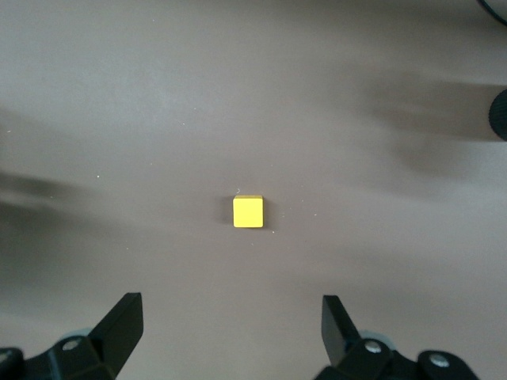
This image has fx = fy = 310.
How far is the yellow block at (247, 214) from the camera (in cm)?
52.3
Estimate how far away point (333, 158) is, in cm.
55.2
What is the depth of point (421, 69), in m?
0.530
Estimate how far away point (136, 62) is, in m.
0.547
